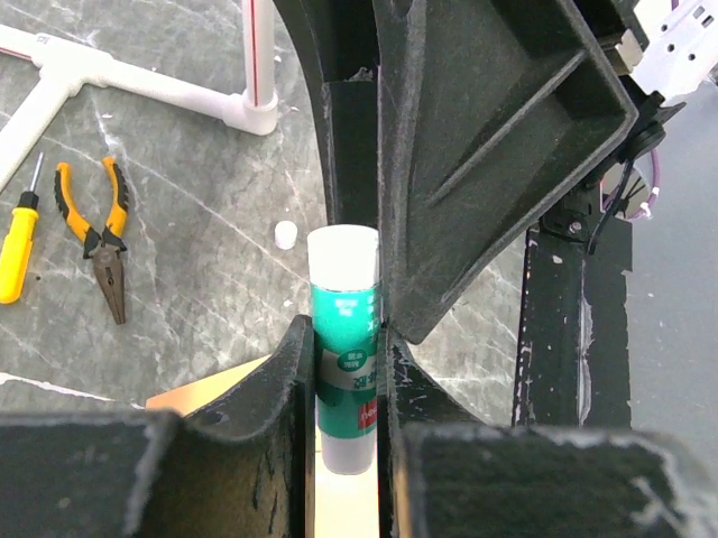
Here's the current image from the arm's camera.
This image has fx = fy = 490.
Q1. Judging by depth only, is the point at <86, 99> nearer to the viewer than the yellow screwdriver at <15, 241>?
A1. no

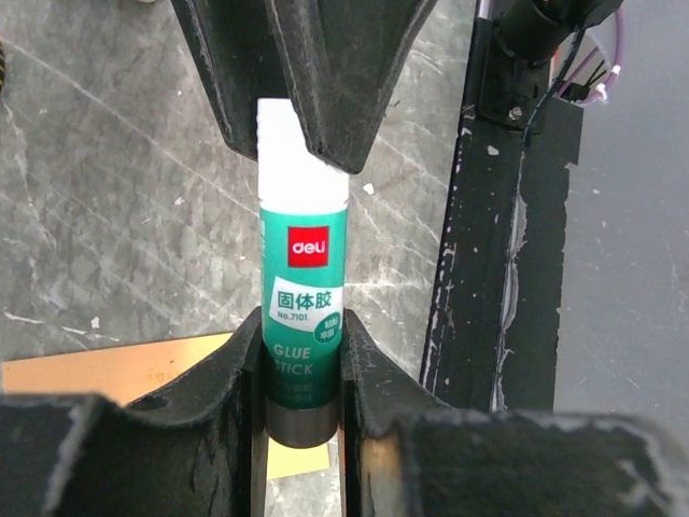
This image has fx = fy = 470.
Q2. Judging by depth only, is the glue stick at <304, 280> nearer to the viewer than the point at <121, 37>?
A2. yes

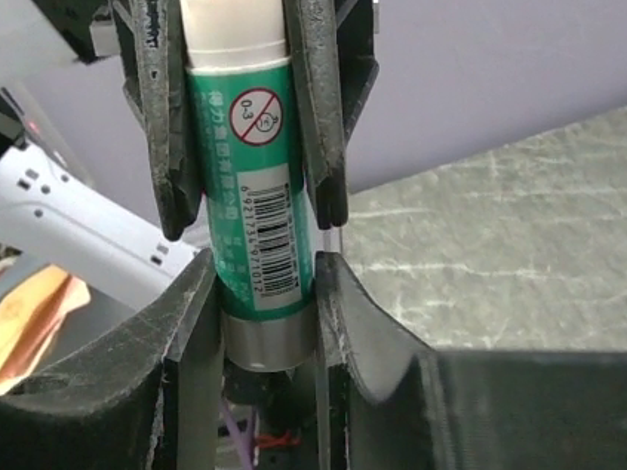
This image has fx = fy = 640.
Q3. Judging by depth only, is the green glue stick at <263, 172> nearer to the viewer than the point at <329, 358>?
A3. no

